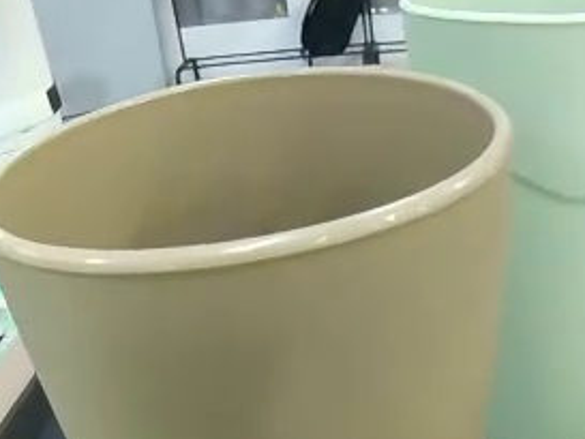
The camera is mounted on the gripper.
**The mint cup at (558, 195): less than 15 centimetres from camera? True or false?**
False

**which of the point at (251, 69) and the tan cup at (266, 429) does the camera see from farther away**
point at (251, 69)

**Can you measure the point at (382, 165) to the tan cup at (266, 429)? I need it in cm. Leave out the unit.**
6.8

**I'm trying to tell which is farther from the camera, the point at (382, 165) or the point at (58, 262).**
point at (382, 165)

**So how far away from us is the point at (303, 347) in this picture? I need it in cm. Leave out the unit.**
9.1

**Report the depth value at the point at (288, 189). I need it in cm. Leave out the unit.**
16.0

**Of the point at (423, 266) and the point at (513, 262), is the latter farther from the camera? True or false?**
True

